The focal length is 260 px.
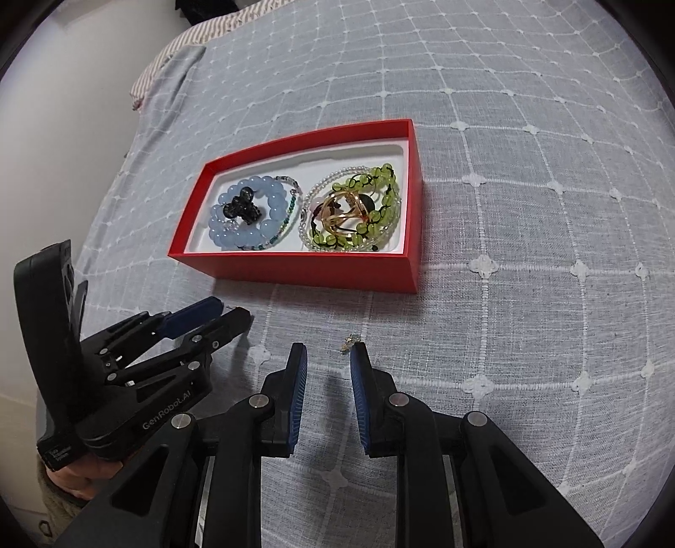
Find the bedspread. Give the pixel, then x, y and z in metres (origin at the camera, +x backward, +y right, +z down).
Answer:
[527,253], at (-0.130, 0.126, -0.020)

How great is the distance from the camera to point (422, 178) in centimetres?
17.7

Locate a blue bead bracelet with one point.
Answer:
(236,236)

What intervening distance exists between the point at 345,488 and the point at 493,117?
32.5 cm

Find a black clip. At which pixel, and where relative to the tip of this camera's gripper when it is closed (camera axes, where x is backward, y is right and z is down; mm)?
(243, 207), offset (-37, -62, -90)

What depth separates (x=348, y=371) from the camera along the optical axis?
0.497ft

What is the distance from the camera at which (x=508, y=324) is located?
12.4cm

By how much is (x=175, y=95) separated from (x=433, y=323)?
0.922 metres

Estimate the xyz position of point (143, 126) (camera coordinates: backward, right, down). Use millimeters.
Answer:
(-587, -644, -544)

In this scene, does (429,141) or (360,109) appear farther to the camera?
(360,109)

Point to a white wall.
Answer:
(63, 127)

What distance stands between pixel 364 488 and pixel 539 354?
13.0 centimetres

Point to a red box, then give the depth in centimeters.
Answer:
[295,270], 15.3 centimeters

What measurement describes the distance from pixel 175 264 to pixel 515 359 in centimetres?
31.9

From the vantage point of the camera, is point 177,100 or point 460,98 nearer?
point 460,98

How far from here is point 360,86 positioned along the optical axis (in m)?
0.252

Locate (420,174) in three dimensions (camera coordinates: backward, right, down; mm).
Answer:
(-160, 62, -76)

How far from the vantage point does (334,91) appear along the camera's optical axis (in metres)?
0.265

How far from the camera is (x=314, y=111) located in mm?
259

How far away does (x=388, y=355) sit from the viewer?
0.146 m

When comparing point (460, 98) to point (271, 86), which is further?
point (271, 86)

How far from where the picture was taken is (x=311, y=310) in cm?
17.4
